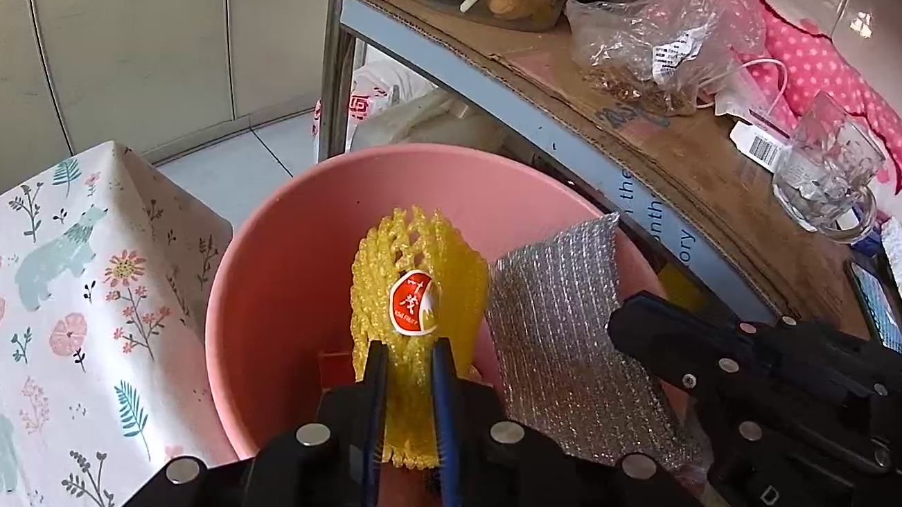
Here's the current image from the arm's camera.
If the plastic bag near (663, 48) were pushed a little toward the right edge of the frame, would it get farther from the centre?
yes

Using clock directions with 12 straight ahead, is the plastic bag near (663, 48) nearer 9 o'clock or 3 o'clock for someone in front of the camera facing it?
9 o'clock

